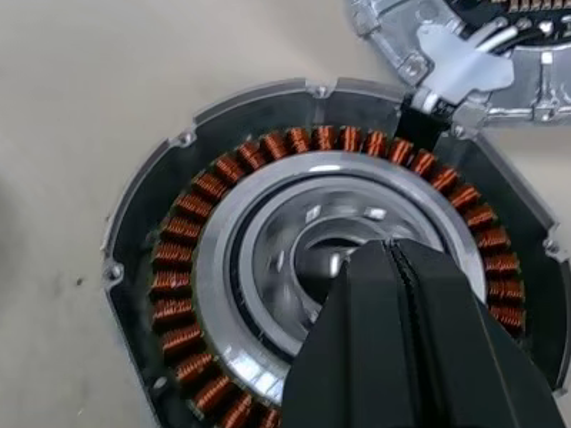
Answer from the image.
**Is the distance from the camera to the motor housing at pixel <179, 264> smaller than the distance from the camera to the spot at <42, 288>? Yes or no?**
Yes.

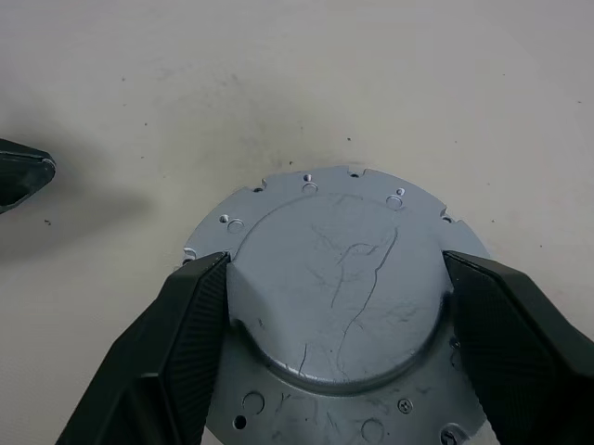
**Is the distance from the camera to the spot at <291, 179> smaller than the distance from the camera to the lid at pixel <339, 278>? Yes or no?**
No.

